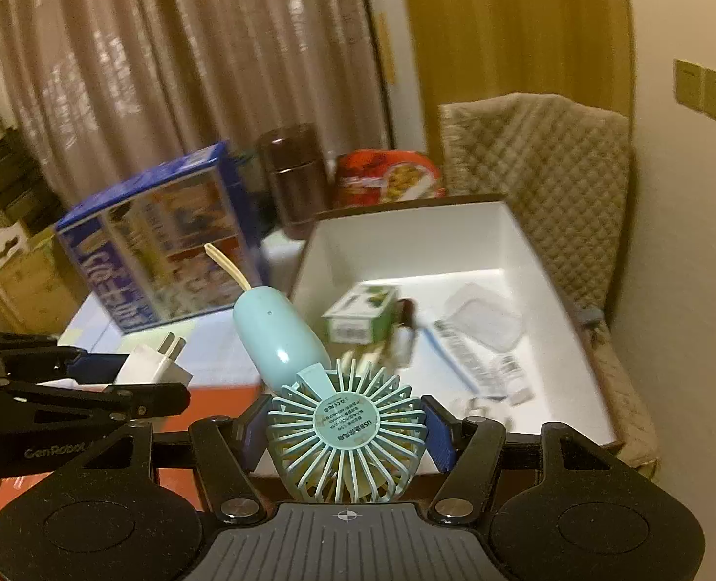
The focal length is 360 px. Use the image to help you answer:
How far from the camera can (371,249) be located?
0.485 metres

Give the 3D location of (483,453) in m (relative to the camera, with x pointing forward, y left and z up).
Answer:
(0.074, -0.029, -0.037)

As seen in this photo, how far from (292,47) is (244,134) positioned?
44.4 centimetres

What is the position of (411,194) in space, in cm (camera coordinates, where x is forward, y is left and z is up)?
(58.9, -8.9, 15.9)

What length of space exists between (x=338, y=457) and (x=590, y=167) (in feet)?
2.460

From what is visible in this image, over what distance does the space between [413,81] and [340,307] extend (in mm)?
523

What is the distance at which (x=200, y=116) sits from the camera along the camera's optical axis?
131.5cm

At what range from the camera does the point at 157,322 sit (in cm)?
52.3

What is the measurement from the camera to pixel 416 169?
0.568 metres

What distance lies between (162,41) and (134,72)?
22.0 cm

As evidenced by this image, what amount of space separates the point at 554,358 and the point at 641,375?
0.693 m

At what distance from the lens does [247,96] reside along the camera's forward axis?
1346 millimetres

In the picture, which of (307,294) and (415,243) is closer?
(307,294)

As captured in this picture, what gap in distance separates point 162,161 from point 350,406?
68.42 inches

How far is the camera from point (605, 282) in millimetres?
727

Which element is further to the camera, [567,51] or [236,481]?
[567,51]

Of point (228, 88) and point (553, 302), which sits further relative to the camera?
point (228, 88)

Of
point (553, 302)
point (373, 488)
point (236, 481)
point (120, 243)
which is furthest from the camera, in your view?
point (120, 243)

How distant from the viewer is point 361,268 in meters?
0.506

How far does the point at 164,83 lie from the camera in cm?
118.9

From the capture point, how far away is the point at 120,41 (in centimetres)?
105.8

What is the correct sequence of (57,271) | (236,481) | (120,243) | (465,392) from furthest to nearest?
(57,271) → (120,243) → (465,392) → (236,481)

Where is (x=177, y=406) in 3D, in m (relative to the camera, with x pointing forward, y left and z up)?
(0.163, 0.092, -0.058)
